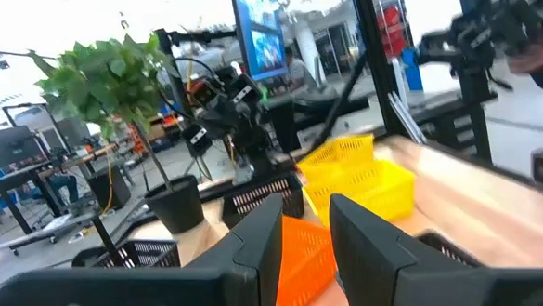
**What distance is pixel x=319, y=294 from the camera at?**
37.3 centimetres

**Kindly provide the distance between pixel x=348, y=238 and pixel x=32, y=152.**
445.6 centimetres

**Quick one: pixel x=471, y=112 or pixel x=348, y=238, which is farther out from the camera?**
Pixel x=471, y=112

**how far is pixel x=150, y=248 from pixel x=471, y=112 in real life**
88.2 centimetres

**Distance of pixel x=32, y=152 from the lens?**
354.5 centimetres

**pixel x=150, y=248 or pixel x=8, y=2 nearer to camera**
Pixel x=150, y=248

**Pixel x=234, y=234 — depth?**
7.2 centimetres

